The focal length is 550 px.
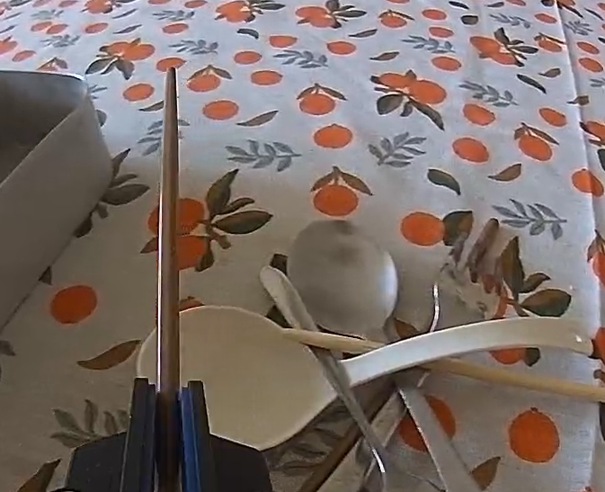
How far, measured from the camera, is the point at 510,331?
18.3cm

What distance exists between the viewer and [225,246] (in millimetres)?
242

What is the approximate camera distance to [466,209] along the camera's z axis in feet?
0.85

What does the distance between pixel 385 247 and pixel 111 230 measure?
0.13 meters

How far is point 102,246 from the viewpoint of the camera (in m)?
0.24

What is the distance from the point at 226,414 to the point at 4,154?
21.7 centimetres

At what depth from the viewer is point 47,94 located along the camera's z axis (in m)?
0.26

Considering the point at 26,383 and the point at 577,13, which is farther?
the point at 577,13

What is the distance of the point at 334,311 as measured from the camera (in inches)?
8.32

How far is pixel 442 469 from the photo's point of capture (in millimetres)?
166

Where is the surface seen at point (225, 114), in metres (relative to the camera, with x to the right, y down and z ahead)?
(-0.043, -0.076, 0.314)

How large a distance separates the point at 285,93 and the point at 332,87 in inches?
1.18

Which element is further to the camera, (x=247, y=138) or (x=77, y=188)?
(x=247, y=138)

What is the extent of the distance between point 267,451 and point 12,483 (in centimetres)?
9.1

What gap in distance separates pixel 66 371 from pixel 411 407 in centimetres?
12.9

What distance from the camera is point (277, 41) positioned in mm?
380

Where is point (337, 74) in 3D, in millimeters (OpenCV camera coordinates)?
(26, -109, 344)

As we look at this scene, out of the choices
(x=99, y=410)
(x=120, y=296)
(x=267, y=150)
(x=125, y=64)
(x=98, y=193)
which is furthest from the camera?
(x=125, y=64)

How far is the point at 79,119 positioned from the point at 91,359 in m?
0.11

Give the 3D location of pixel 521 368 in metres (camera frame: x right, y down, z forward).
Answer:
(0.087, 0.045, 0.200)

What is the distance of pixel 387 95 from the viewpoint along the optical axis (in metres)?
0.33

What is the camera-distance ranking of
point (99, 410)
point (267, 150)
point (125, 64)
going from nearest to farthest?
point (99, 410) → point (267, 150) → point (125, 64)

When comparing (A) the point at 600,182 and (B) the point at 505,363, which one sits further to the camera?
(A) the point at 600,182
